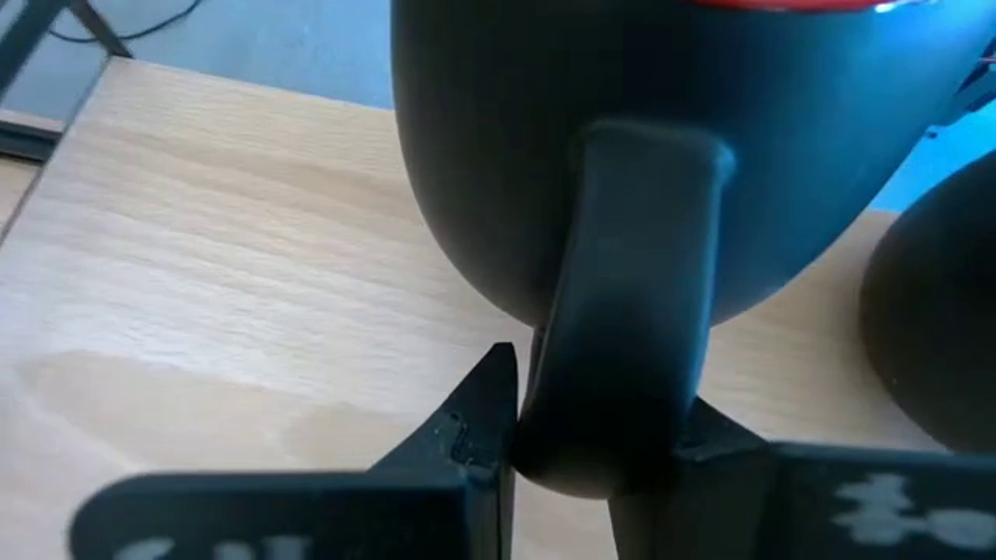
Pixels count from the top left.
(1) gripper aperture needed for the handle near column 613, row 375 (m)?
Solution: 0.019 metres.
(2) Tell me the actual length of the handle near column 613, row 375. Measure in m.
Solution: 0.052 metres.
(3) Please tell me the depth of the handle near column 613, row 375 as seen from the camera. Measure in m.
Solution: 0.063 metres.
